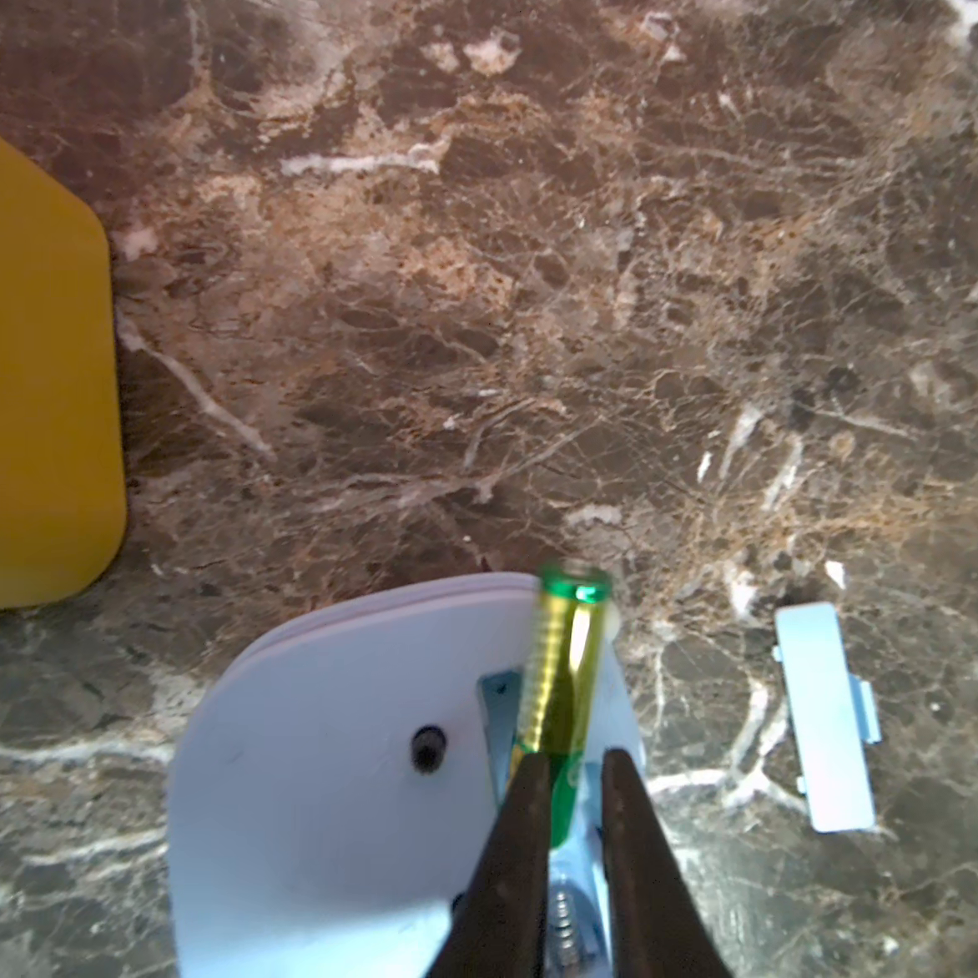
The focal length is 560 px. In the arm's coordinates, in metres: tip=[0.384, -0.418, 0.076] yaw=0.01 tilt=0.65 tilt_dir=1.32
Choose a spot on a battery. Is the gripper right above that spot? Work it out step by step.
Battery: at (558, 670)
Spot straight below the gripper: (566, 771)
Offset right in the picture ≈ -0.002 m
Offset up in the picture ≈ 0.017 m
Picture right, in the arm's axes = (cos(yaw), sin(yaw)) = (cos(0.01), sin(0.01)) = (1.000, 0.010)
Picture up, in the arm's axes = (-sin(yaw), cos(yaw)) = (-0.010, 1.000)
Move = offset right · picture right + offset up · picture up = -0.002 · (1.000, 0.010) + 0.017 · (-0.010, 1.000) = (-0.002, 0.017) m
Target = tip + move = (0.384, -0.418) + (-0.002, 0.017) = (0.382, -0.401) m
Distance to move = √((-0.002)² + 0.017²) = 0.017 m
Lined up (within 0.02 m)? 0.017 < 0.02, so yes
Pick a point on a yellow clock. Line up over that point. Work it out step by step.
Yellow clock: at (36, 367)
Spot straight below the gripper: (566, 771)
Offset right in the picture ≈ -0.105 m
Offset up in the picture ≈ 0.071 m
Picture right, in the arm's axes = (cos(yaw), sin(yaw)) = (cos(0.01), sin(0.01)) = (1.000, 0.010)
Picture up, in the arm's axes = (-sin(yaw), cos(yaw)) = (-0.010, 1.000)
Move = offset right · picture right + offset up · picture up = -0.105 · (1.000, 0.010) + 0.071 · (-0.010, 1.000) = (-0.106, 0.070) m
Target = tip + move = (0.384, -0.418) + (-0.106, 0.070) = (0.278, -0.348) m
Distance to move = √((-0.106)² + 0.070²) = 0.127 m
Lined up already (within 0.02 m)? 0.127 ≥ 0.02, so no
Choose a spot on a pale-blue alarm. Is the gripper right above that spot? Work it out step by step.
Pale-blue alarm: at (320, 757)
Spot straight below the gripper: (566, 771)
Offset right in the picture ≈ -0.044 m
Offset up in the picture ≈ 0.000 m
Picture right, in the arm's axes = (cos(yaw), sin(yaw)) = (cos(0.01), sin(0.01)) = (1.000, 0.010)
Picture up, in the arm's axes = (-sin(yaw), cos(yaw)) = (-0.010, 1.000)
Move = offset right · picture right + offset up · picture up = -0.044 · (1.000, 0.010) + 0.000 · (-0.010, 1.000) = (-0.044, 0.000) m
Target = tip + move = (0.384, -0.418) + (-0.044, 0.000) = (0.340, -0.418) m
Distance to move = √((-0.044)² + 0.000²) = 0.044 m
Lined up (within 0.02 m)? 0.044 ≥ 0.02, so no
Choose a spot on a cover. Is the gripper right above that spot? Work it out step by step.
Cover: at (825, 715)
Spot straight below the gripper: (566, 771)
Offset right in the picture ≈ 0.083 m
Offset up in the picture ≈ -0.006 m, after correcting for the viewing angle (in raw pixels, the point is above the landing spot)
Picture right, in the arm's axes = (cos(yaw), sin(yaw)) = (cos(0.01), sin(0.01)) = (1.000, 0.010)
Picture up, in the arm's axes = (-sin(yaw), cos(yaw)) = (-0.010, 1.000)
Move = offset right · picture right + offset up · picture up = 0.083 · (1.000, 0.010) + (-0.006) · (-0.010, 1.000) = (0.083, -0.005) m
Target = tip + move = (0.384, -0.418) + (0.083, -0.005) = (0.467, -0.423) m
Distance to move = √(0.083² + (-0.005)²) = 0.083 m
Lined up (within 0.02 m)? 0.083 ≥ 0.02, so no
